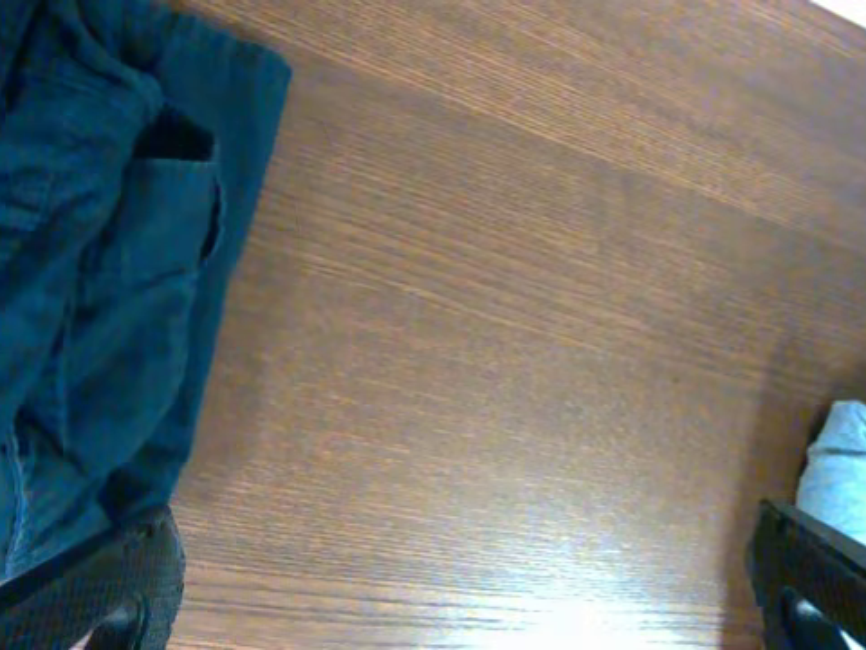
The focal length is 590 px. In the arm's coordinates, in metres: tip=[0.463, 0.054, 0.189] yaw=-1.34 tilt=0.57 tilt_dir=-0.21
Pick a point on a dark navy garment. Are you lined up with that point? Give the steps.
Dark navy garment: at (83, 109)
Spot straight below the gripper: (358, 415)
Offset right in the image: about -0.094 m
Offset up in the image: about 0.104 m
Image right, in the arm's axes = (cos(yaw), sin(yaw)) = (cos(-1.34), sin(-1.34)) = (0.229, -0.973)
Image up, in the arm's axes = (-sin(yaw), cos(yaw)) = (0.973, 0.229)
Move = offset right * image right + offset up * image up = -0.094 * (0.229, -0.973) + 0.104 * (0.973, 0.229) = (0.080, 0.115) m
Target = tip + move = (0.463, 0.054) + (0.080, 0.115) = (0.543, 0.169) m
Distance to move = sqrt(0.080^2 + 0.115^2) = 0.140 m
Lined up (within 0.02 m)? 0.140 >= 0.02, so no
